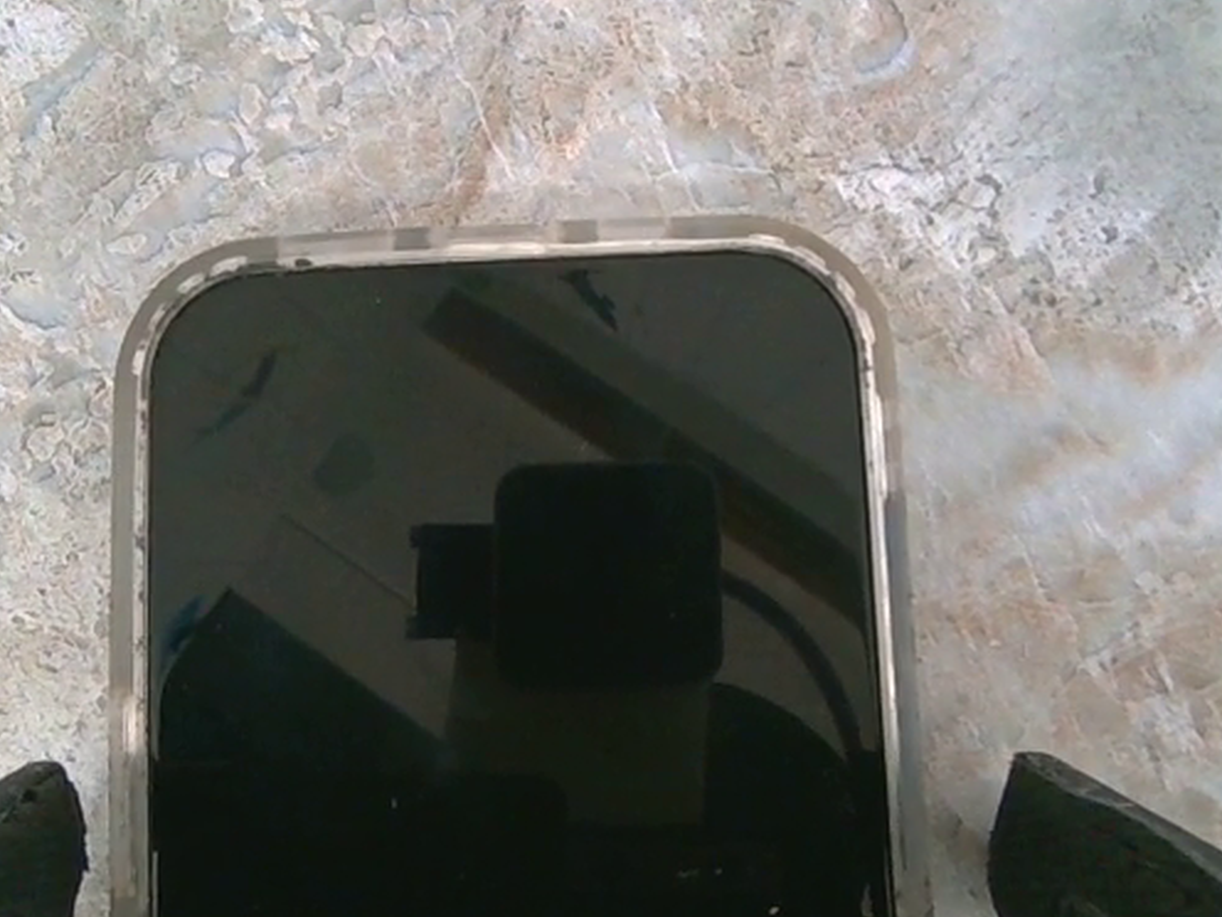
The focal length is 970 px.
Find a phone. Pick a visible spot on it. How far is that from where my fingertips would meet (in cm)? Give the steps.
Where the fingertips would meet: at (535, 813), depth ≈ 9.6 cm
Phone: at (516, 758), depth ≈ 9.1 cm
Forward = object depth - fingertip depth = 9.1 - 9.6 = -0.5 cm
Right of the fingertips ≈ -0.2 cm
Down from the fingertips ≈ -0.7 cm
Straight-line distance = sqrt(forward^2 + right^2 + down^2) = sqrt((-0.5)^2 + (-0.2)^2 + (-0.7)^2) = 0.9 cm
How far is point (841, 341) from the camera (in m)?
0.09
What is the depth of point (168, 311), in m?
0.10
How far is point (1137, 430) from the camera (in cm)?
10.0
